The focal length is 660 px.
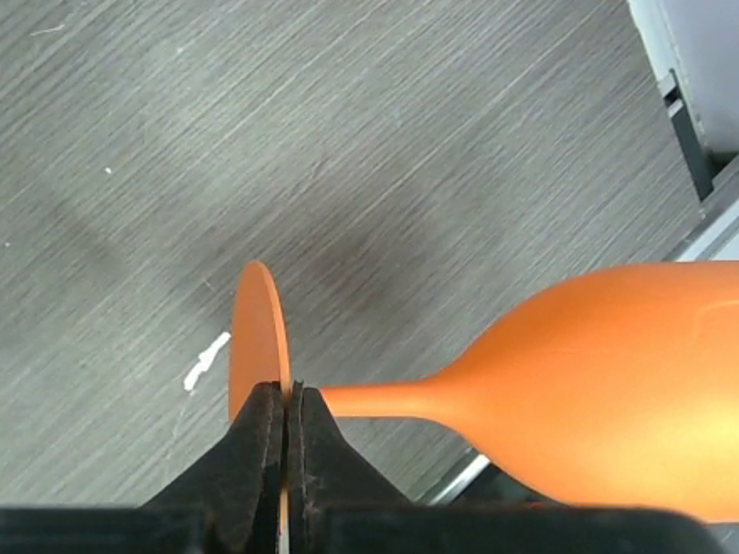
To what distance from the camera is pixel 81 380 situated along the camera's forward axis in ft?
0.86

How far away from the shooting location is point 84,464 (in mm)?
270

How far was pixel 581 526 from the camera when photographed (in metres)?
0.04

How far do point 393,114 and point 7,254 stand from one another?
17.5 cm

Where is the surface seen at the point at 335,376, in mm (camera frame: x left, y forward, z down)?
(17, 322, 49)

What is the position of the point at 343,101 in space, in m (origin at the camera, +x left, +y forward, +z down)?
(0.012, 0.294, -0.076)

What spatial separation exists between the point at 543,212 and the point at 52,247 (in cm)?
24.5

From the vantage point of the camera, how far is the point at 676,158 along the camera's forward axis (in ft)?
1.32

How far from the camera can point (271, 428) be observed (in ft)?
0.37

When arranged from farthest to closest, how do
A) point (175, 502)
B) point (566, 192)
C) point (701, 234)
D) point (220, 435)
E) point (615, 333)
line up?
point (701, 234) → point (566, 192) → point (220, 435) → point (615, 333) → point (175, 502)

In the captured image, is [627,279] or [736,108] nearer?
[627,279]

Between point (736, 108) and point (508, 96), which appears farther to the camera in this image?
point (736, 108)

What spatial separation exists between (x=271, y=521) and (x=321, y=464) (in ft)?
0.06

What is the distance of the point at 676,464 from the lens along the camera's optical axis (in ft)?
0.55

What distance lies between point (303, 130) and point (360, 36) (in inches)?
1.86

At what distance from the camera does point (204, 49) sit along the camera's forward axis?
10.23 inches

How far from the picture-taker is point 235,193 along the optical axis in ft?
0.92
